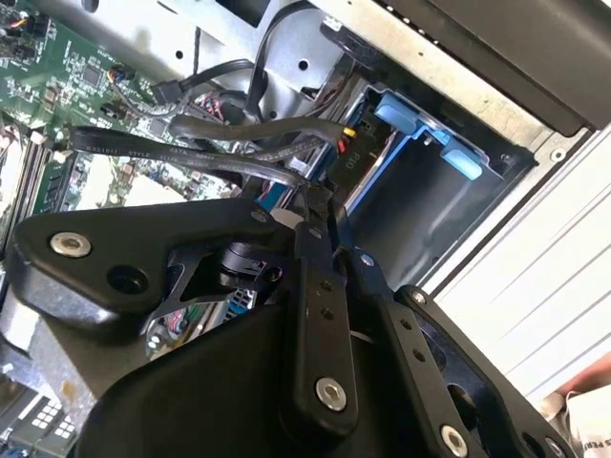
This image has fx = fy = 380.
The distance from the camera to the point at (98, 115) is twelve inches.
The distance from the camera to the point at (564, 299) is fourteen inches.
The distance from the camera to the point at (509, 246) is thirteen inches.
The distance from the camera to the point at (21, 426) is thirteen inches.
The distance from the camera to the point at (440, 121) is six inches.
